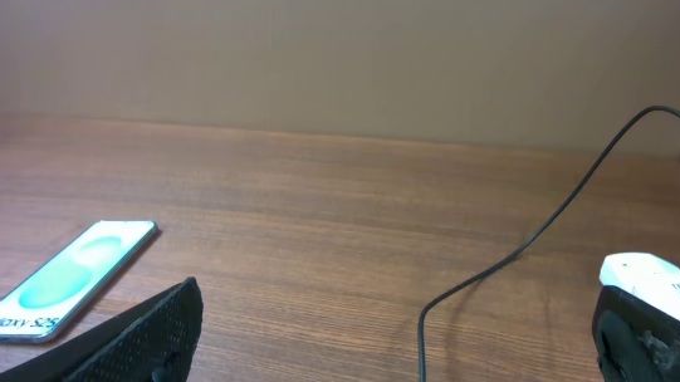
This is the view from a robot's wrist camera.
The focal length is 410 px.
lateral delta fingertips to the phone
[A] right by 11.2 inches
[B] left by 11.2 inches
[B] left by 11.2 inches

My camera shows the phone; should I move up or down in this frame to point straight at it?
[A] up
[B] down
[B] down

